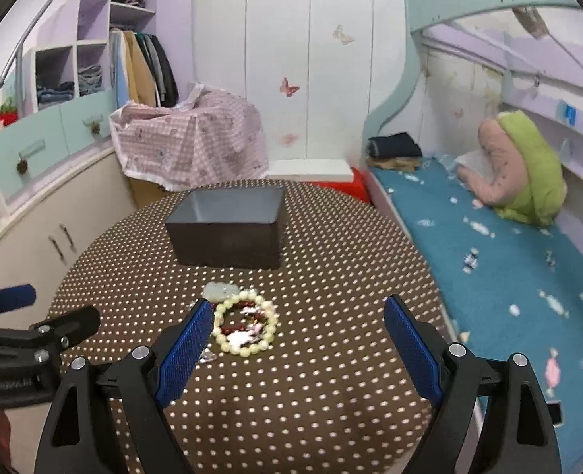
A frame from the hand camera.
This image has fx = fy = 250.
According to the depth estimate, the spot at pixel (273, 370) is 7.9 inches from the camera.
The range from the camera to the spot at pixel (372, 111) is 55.7 inches.
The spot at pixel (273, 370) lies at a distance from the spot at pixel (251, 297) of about 3.2 inches.
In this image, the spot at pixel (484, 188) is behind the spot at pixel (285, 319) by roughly 30.7 inches.
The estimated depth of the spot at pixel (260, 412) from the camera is 6.4 inches.
